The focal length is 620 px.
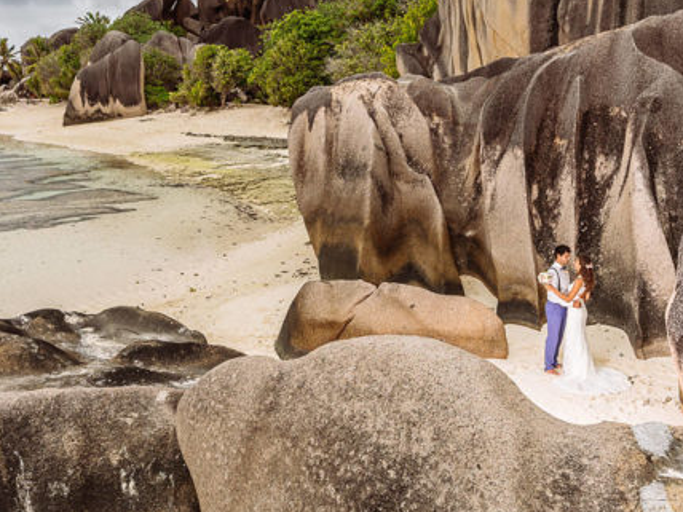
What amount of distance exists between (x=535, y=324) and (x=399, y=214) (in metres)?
2.91

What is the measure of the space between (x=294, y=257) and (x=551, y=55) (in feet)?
20.2

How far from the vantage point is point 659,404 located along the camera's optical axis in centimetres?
633

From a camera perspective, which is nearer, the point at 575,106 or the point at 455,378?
the point at 455,378

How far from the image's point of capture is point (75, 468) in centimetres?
466

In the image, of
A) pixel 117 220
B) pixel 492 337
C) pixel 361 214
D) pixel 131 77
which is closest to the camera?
pixel 492 337

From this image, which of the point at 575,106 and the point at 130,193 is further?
the point at 130,193

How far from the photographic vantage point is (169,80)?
44.0 meters

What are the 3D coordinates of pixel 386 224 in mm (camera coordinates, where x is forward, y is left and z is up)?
(10258, -759, 512)

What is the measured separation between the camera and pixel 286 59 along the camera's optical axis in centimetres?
3397

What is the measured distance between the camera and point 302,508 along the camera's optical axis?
3.32 metres

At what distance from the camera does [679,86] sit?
759cm

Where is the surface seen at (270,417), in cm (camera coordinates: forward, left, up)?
(372, 42, -97)

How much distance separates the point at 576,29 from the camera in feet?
51.2

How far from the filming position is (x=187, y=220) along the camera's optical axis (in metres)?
16.7

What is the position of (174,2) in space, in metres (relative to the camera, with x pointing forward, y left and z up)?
(58.81, 15.00, 22.87)

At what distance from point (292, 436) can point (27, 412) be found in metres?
2.49

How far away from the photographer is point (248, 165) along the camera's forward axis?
24.9 meters

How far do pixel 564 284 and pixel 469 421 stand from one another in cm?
442

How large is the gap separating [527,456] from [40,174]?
26.9m

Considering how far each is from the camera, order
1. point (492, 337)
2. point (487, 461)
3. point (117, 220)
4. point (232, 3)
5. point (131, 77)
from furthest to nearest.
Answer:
point (232, 3)
point (131, 77)
point (117, 220)
point (492, 337)
point (487, 461)

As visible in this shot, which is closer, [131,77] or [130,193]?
[130,193]

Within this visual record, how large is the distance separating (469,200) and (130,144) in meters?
28.0
